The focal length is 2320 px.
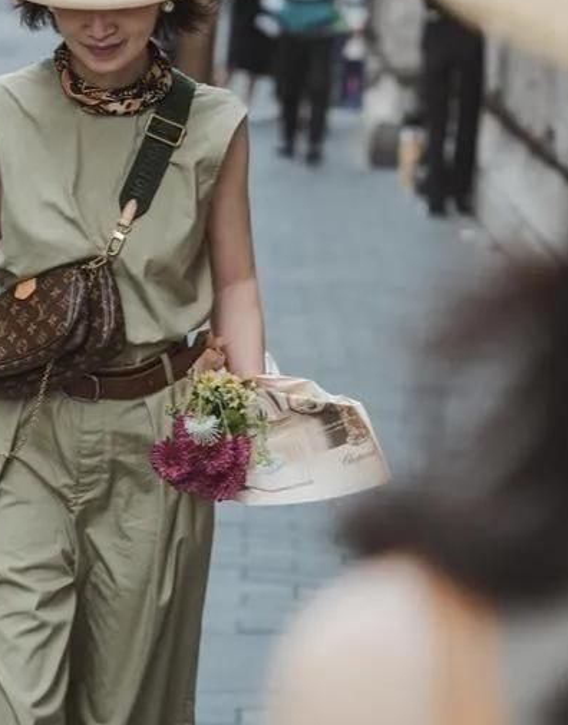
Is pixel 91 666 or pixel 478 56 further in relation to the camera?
pixel 478 56

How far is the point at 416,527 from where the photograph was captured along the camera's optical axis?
1.21 meters

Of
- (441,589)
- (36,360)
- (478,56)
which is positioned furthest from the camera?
(478,56)

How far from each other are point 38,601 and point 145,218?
63 centimetres

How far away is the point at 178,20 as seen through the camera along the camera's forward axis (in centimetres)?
394

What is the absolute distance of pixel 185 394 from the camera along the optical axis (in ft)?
12.4

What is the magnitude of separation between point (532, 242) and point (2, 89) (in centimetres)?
783

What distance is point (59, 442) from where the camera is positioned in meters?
3.74

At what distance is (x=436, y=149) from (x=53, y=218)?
10352 millimetres

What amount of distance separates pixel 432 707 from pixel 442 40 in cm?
1278

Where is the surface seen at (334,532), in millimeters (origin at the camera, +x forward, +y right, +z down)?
(1362, 30, 99)

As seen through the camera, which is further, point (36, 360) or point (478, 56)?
point (478, 56)

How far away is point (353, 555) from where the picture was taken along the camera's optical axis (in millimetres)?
1274

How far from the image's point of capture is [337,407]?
3674 millimetres

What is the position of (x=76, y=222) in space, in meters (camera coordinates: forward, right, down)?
(3.67, -0.33, -0.22)

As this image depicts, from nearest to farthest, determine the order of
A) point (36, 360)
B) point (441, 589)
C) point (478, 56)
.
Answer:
point (441, 589) < point (36, 360) < point (478, 56)

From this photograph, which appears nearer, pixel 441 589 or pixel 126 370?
pixel 441 589

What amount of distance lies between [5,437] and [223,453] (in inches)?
14.4

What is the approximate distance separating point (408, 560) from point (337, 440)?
96.9 inches

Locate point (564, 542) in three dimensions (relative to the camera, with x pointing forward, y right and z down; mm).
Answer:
(1135, 136, 87)

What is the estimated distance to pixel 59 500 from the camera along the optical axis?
3.75m

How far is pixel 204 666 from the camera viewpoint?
5.61 m

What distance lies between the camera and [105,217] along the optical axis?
3681mm
